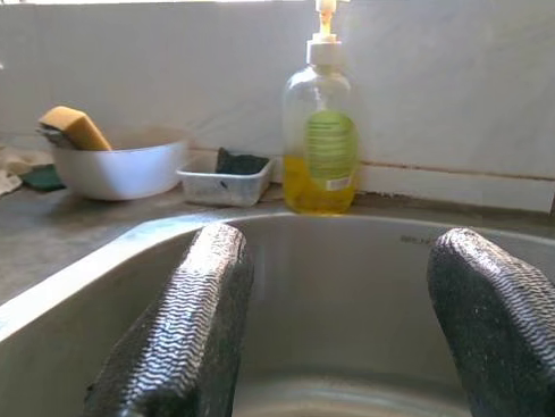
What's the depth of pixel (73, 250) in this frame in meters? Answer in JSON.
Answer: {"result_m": 0.359}
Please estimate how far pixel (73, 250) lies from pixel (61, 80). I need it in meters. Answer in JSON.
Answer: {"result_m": 0.304}
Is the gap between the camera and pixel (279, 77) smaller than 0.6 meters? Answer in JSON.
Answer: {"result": true}
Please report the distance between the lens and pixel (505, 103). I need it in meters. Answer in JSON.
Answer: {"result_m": 0.413}
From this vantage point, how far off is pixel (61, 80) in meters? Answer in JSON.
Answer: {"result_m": 0.573}
